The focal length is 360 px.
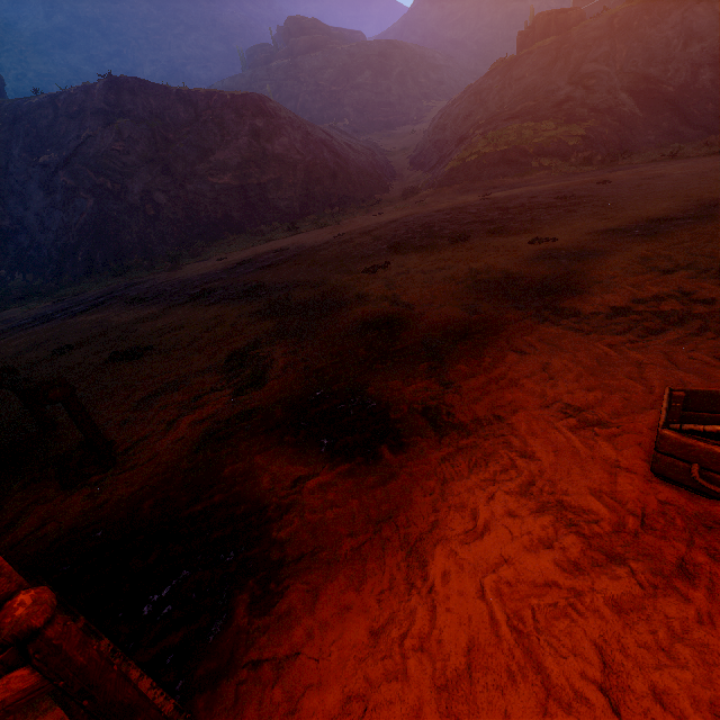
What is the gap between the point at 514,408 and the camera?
3043 mm

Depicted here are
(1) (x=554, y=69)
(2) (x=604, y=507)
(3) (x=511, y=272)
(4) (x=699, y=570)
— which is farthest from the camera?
(1) (x=554, y=69)

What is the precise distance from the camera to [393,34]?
238 feet

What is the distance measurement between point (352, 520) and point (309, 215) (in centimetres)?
2483

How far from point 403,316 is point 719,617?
14.3ft

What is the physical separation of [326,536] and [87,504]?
2288mm

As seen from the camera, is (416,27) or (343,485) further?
(416,27)

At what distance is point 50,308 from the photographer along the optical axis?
14211 millimetres

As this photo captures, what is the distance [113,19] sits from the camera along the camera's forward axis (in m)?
69.1

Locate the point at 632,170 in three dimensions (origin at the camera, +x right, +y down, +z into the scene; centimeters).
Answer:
(1079, -750, 1424)

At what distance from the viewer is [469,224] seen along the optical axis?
1128 cm

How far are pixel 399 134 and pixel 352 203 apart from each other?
27.4 metres

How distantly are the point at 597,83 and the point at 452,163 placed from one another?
9.32 meters

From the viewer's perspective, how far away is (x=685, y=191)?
29.2 feet

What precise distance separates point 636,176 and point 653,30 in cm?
1747

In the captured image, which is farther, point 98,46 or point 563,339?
point 98,46

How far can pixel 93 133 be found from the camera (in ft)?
85.1

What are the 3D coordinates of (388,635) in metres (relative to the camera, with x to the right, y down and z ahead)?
(0.14, 1.32, 1.72)

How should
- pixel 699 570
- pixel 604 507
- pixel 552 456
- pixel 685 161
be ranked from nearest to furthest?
pixel 699 570 < pixel 604 507 < pixel 552 456 < pixel 685 161

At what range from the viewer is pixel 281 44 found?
58.2 metres

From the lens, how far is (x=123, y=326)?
8.85 meters

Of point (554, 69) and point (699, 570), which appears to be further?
point (554, 69)

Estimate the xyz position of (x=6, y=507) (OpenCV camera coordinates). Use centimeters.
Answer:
(-321, 134, 327)
